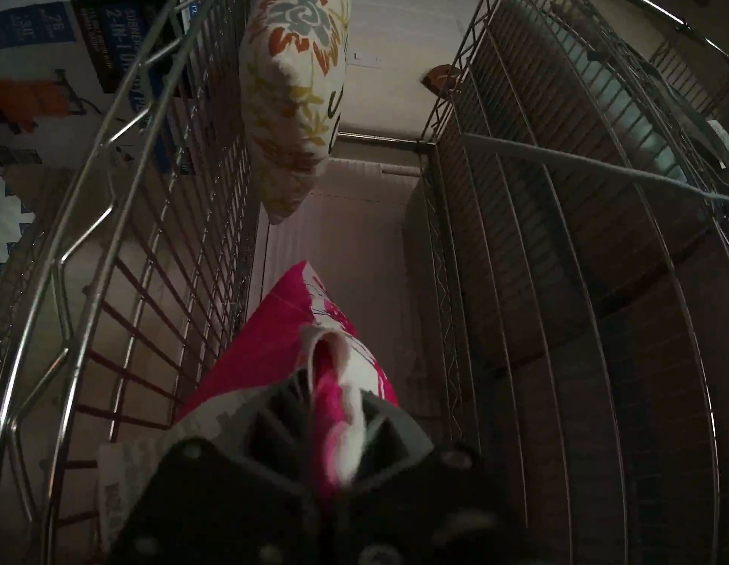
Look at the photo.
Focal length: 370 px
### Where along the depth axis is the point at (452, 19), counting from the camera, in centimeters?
128.0 centimeters or so.

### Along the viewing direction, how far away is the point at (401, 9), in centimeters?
Close to 124.0 centimeters.

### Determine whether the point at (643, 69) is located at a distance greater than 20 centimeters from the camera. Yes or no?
Yes.

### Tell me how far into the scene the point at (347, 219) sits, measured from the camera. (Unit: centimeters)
It's roughly 88.3 centimeters from the lens.

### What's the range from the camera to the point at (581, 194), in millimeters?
Maybe 372 millimeters.

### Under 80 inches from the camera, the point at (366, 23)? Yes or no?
Yes.

